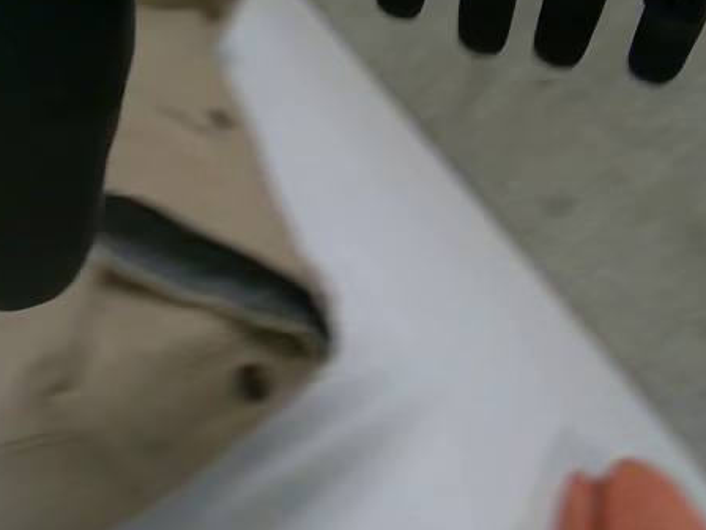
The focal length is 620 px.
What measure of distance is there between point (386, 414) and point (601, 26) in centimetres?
49.7

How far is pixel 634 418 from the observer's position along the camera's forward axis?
0.614 m

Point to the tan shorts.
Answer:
(85, 401)

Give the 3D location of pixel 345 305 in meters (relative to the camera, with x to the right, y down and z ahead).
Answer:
(-0.004, 0.026, 0.413)

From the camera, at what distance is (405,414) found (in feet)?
1.236

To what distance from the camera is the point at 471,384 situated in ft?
1.475

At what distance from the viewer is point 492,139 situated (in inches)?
28.43

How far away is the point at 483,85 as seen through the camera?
72.0cm

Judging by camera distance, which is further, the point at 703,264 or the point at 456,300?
the point at 703,264

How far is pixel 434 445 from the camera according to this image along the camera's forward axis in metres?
0.374

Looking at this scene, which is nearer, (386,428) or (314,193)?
(386,428)

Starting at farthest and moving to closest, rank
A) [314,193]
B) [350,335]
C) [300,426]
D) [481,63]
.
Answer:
1. [481,63]
2. [314,193]
3. [350,335]
4. [300,426]

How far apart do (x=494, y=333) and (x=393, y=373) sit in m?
0.163

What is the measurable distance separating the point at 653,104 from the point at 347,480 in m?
0.518

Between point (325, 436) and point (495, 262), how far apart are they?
14.84 inches

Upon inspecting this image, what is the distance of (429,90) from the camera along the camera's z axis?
75.8cm

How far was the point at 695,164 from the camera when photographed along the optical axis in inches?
23.94

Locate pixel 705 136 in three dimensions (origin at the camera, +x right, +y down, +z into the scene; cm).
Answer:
(35.2, -12.8, 60.0)
